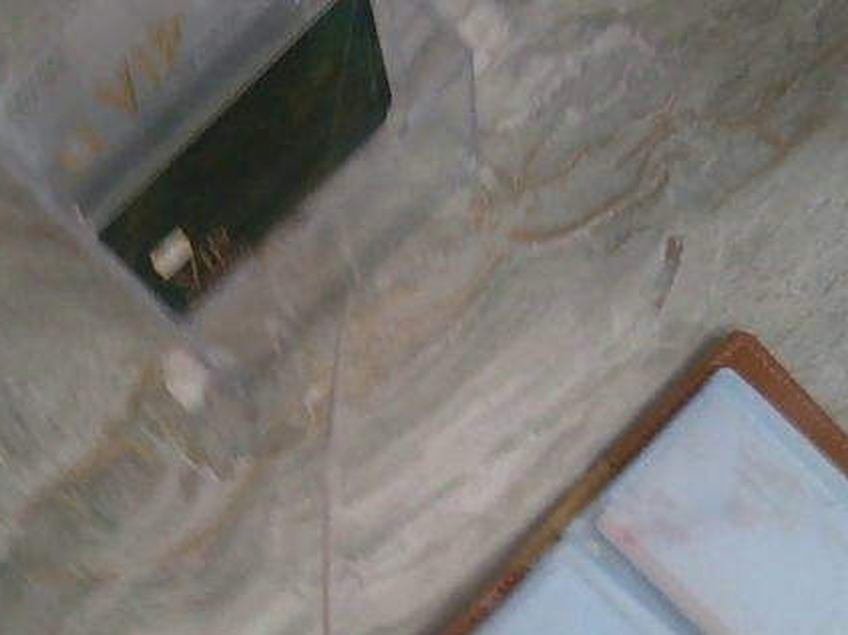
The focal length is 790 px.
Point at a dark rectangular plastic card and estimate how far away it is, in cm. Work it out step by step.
Position in the image: (312, 109)
Endpoints: (138, 277), (378, 42)
Size in pixels = sqrt((378 - 138)^2 + (277 - 42)^2) = 336 px
True size ≈ 8.9 cm
Depth = focal length * true size / size in pixels = 790 * 8.9 / 336 = 20.9 cm
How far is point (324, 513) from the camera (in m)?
0.239
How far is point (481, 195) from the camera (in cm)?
24.1
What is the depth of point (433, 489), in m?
0.240
